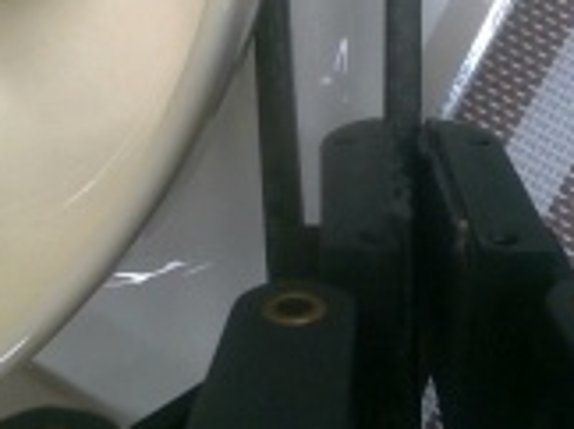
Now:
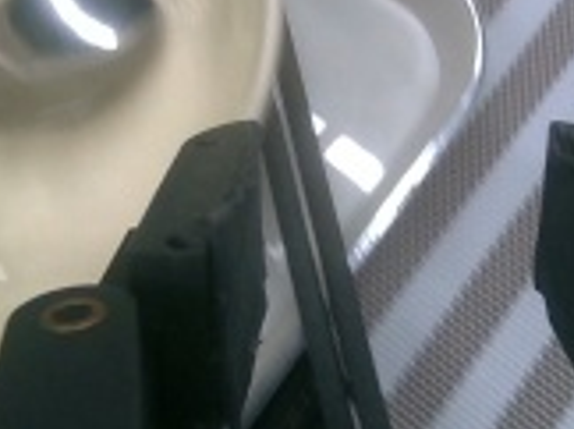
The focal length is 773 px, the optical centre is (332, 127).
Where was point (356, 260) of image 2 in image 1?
[446, 104]
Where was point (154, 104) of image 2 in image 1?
out of view
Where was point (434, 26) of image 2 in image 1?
out of view
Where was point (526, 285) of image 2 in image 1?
out of view
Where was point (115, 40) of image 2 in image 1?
out of view
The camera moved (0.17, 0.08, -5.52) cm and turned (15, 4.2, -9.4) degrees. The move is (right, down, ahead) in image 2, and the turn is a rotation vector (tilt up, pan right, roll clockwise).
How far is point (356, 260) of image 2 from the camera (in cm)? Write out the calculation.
Same point in image 1: (446, 104)
Lens distortion: small
Without the rotation = (446, 104) rotated by (-15, -4.2, 9.4) degrees = (376, 323)
Disparity in y = 323 - 260 = 63 px
Pixels from centre = 323 - 127 = 196 px
Depth = (focal length * move down - pixels from centre * move ahead) / disparity = (773 * 0.08 - 196 * (-5.52)) / 63 = (61.84 - (-1081.92)) / 63 = 1143.76 / 63 = 18.2 cm
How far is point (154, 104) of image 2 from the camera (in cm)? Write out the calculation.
Same point in image 1: out of view, so can't triangulate
Depth: about 17.7 cm
